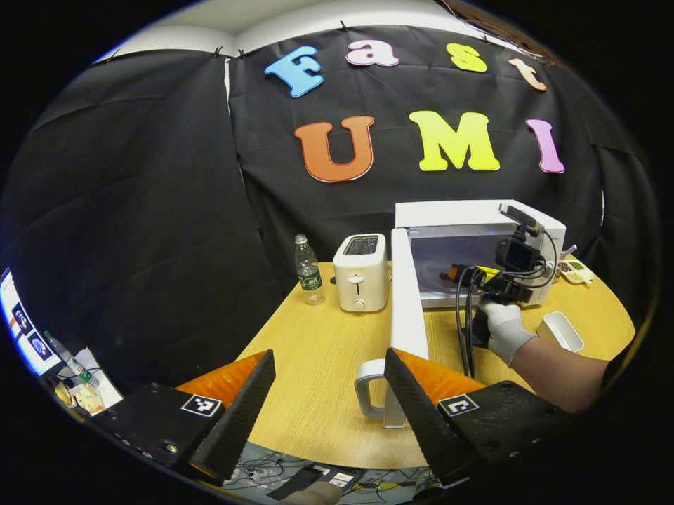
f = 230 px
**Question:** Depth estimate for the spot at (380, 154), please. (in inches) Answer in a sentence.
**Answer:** The distance from the camera to the spot at (380, 154) is 30.0 inches.

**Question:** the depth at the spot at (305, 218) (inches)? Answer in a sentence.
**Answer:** The depth of the spot at (305, 218) is 34.7 inches.

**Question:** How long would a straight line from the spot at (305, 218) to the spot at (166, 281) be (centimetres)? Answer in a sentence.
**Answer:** Between the spot at (305, 218) and the spot at (166, 281), the distance is 59.7 centimetres.

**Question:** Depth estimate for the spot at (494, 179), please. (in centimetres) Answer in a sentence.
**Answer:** The distance between the lens and the spot at (494, 179) is 69.5 centimetres.

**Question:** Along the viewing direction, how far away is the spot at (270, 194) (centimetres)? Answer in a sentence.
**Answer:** Seen from the camera, the spot at (270, 194) lies at a depth of 84.9 centimetres.

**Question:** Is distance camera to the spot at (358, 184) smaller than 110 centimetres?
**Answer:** Yes.

